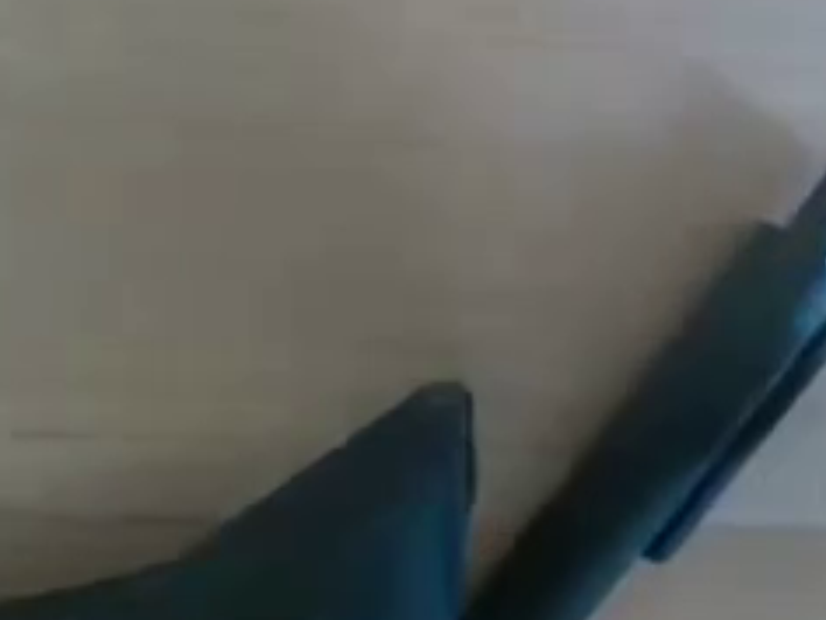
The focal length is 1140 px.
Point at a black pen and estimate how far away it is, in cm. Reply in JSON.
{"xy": [729, 397], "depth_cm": 9.4}
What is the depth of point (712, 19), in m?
0.090
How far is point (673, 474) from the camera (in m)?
0.095
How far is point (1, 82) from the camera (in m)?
0.083
